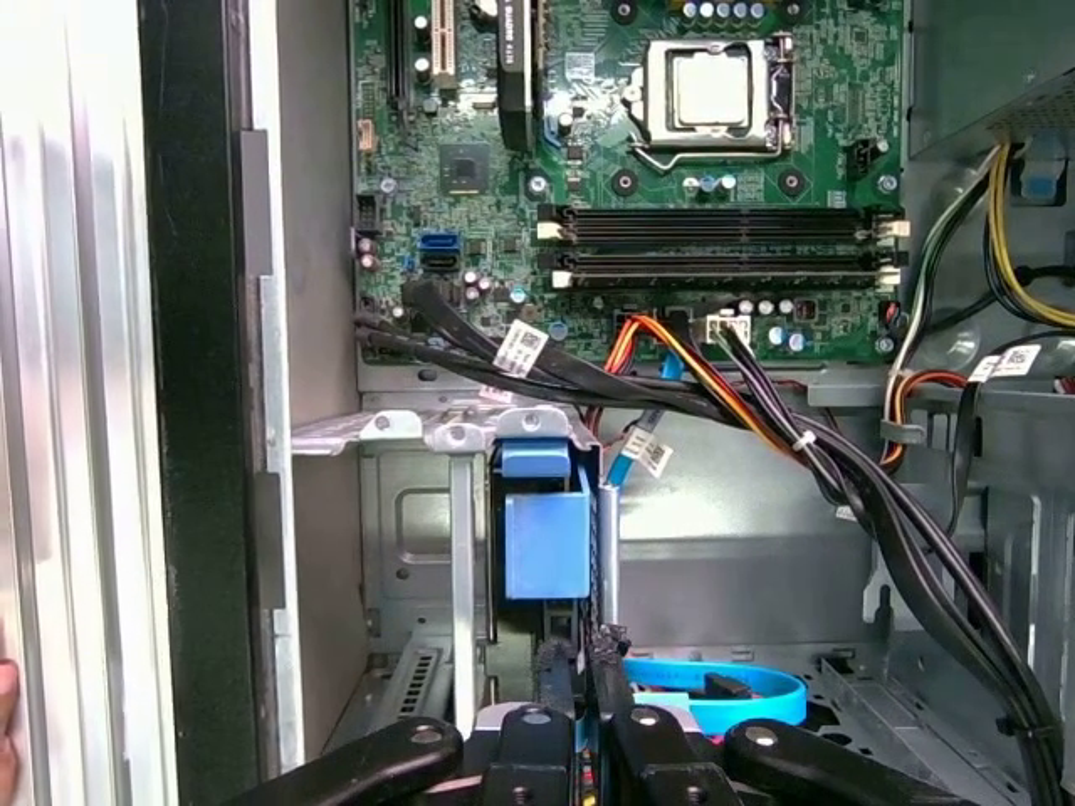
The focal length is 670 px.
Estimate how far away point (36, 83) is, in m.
0.308
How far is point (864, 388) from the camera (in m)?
0.310
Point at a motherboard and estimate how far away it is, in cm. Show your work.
Position in the image: (583, 163)
Endpoints: (355, 181), (899, 181)
Size in the image = 899 − 355 = 544 px
Physical size ≈ 24.4 cm
Distance from the camera = focal length × physical size ÷ size in the image = 670 × 24.4 ÷ 544 = 30.1 cm
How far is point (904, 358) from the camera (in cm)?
29.2
